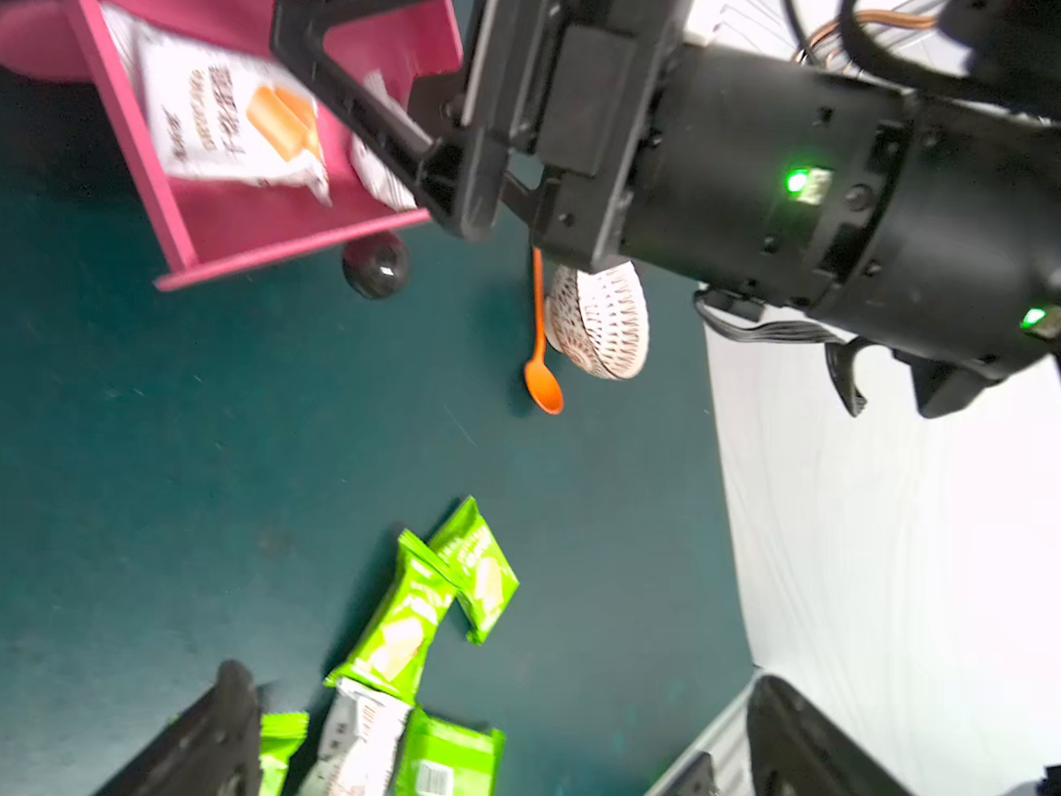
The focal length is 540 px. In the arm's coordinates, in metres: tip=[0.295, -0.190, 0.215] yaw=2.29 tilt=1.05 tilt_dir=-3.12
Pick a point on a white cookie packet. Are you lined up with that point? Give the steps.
White cookie packet: pixel (228, 111)
Going straight down, the gripper lands at: (153, 619)
Offset right in the image ≈ -0.022 m, ignoring height (the point only appears right of the landing spot because of the viewpoint)
Offset up in the image ≈ 0.176 m
Image right, in the arm's axes = (cos(yaw), sin(yaw)) = (cos(2.29), sin(2.29)) = (-0.659, 0.752)
Image up, in the arm's axes = (-sin(yaw), cos(yaw)) = (-0.752, -0.659)
Move = offset right × image right + offset up × image up = -0.022 × (-0.659, 0.752) + 0.176 × (-0.752, -0.659) = (-0.118, -0.133) m
Target = tip + move = (0.295, -0.190) + (-0.118, -0.133) = (0.177, -0.323) m
Distance to move = √((-0.118)² + (-0.133)²) = 0.178 m
Lined up (within 0.02 m)? 0.178 ≥ 0.02, so no
